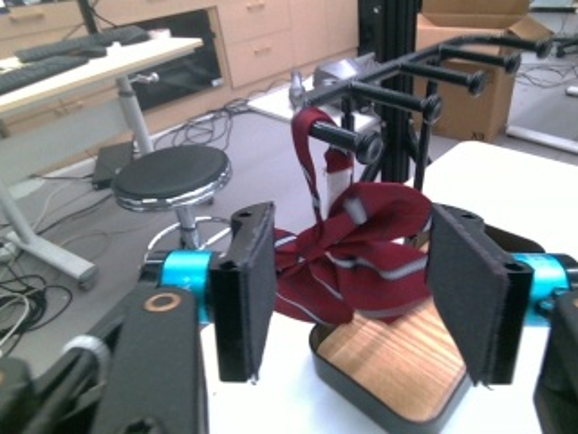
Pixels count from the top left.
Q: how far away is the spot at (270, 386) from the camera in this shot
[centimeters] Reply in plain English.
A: The spot at (270, 386) sits 27.6cm from the camera.
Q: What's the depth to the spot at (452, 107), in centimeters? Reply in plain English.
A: The depth of the spot at (452, 107) is 183.3cm.
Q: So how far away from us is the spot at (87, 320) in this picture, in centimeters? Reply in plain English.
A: From the viewpoint of this photo, the spot at (87, 320) is 125.5cm away.
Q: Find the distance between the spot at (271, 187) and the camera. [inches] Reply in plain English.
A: The spot at (271, 187) is at a depth of 69.5in.
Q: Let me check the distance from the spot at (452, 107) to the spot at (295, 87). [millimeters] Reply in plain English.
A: The spot at (452, 107) and the spot at (295, 87) sit about 1029mm from each other.
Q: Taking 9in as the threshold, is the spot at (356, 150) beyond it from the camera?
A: No
